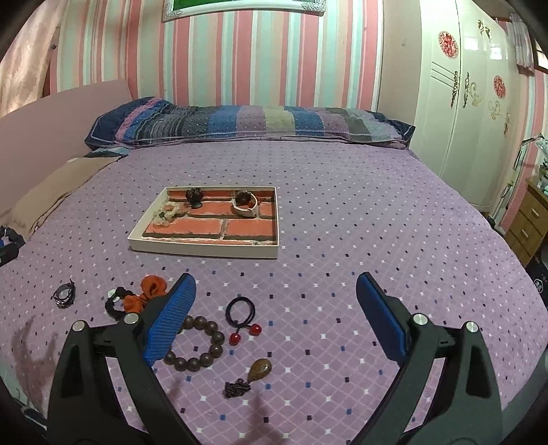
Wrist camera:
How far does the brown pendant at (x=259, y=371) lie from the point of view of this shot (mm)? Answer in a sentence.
The distance between the lens and the brown pendant at (x=259, y=371) is 223 millimetres.
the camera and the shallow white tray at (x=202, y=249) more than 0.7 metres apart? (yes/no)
no
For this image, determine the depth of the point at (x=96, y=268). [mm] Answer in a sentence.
The distance from the camera to the point at (x=96, y=268) is 338 millimetres.
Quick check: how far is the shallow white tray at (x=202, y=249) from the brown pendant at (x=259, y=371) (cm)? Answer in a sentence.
The vector from the shallow white tray at (x=202, y=249) to the brown pendant at (x=259, y=371) has a length of 25.3 centimetres.
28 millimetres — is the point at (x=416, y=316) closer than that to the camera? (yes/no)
no
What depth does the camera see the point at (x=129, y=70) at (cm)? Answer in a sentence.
The point at (x=129, y=70) has a depth from the camera of 126.9 centimetres.
